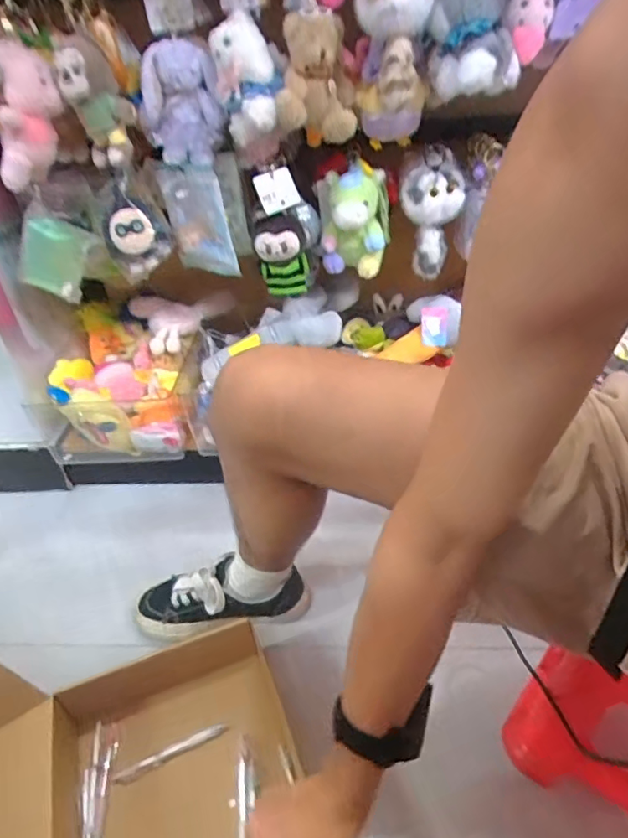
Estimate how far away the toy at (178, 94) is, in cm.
74.7
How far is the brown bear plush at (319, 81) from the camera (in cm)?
71.3
